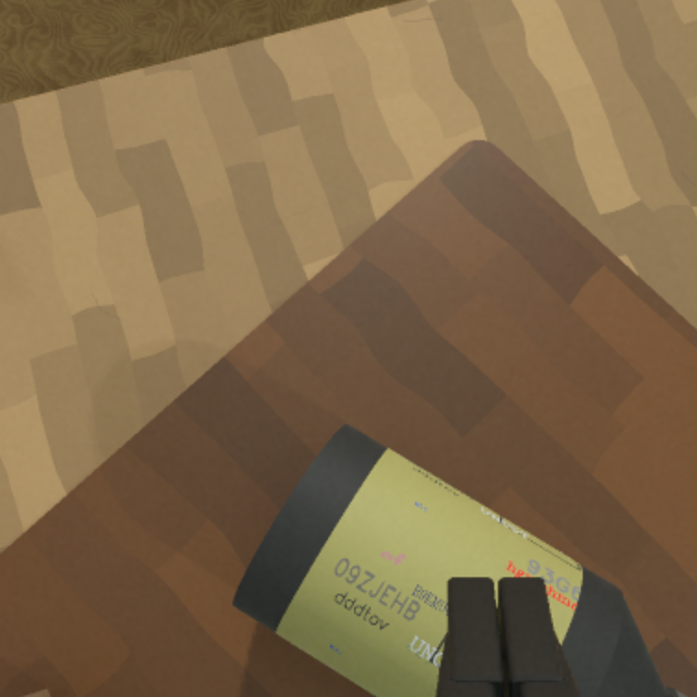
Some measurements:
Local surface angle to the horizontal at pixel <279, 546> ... 20°
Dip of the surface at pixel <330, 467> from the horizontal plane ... 27°
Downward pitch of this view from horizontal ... 73°
